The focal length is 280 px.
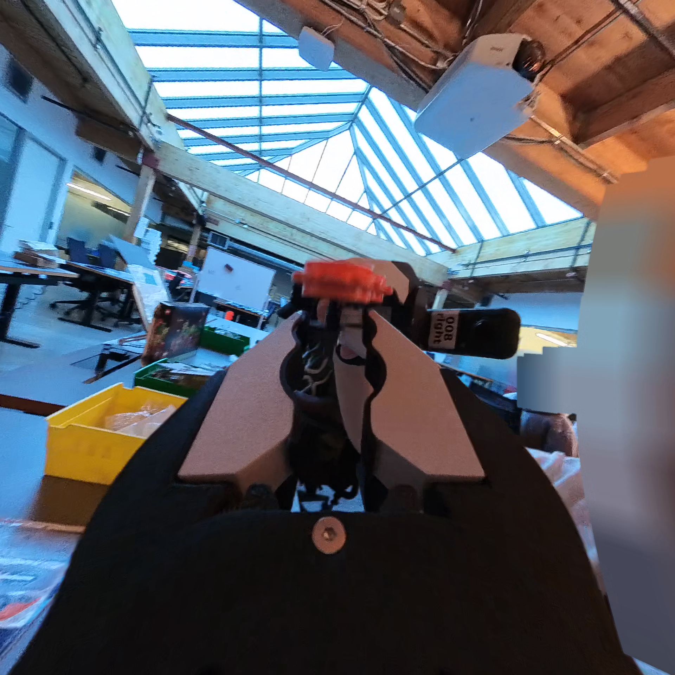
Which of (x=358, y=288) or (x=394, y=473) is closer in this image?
(x=394, y=473)

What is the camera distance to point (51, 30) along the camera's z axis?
3.556 metres

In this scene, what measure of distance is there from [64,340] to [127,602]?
161.60 inches

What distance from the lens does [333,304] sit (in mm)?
131

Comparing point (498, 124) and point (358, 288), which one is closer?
point (358, 288)

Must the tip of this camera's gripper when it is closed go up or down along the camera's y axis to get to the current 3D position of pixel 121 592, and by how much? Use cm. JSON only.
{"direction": "down", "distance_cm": 5.4}

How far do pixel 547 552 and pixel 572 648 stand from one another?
0.56 inches

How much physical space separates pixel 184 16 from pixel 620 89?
5.443 metres

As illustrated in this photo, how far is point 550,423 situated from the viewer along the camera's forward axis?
0.971 metres

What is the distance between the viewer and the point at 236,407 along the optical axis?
80 mm

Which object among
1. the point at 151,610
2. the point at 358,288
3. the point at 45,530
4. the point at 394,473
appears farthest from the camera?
the point at 45,530

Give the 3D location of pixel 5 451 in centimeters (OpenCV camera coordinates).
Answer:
(-57.3, 19.7, 48.8)

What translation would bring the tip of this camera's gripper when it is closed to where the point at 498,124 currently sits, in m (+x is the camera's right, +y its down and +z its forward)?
(1.012, -1.324, 1.625)

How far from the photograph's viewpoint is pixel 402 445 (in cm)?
7.0

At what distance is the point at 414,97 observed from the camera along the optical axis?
2.161 m

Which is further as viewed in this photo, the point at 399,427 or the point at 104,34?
the point at 104,34

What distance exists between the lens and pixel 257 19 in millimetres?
4209

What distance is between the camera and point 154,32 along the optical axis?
4.247 meters

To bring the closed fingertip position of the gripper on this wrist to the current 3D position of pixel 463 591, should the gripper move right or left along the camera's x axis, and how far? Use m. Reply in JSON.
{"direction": "right", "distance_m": 0.020}

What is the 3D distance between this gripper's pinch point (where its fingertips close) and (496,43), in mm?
2137

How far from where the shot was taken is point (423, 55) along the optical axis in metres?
2.025

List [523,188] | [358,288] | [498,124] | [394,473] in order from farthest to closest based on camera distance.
[523,188] → [498,124] → [358,288] → [394,473]

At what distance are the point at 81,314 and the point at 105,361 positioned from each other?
4383 millimetres

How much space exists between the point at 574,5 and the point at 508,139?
0.710m

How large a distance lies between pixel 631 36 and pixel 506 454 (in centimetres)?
328.7

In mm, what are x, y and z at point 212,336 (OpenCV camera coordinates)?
(-739, -5, 1671)

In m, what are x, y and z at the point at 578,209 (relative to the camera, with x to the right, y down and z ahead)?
(2.387, -1.271, 2.800)
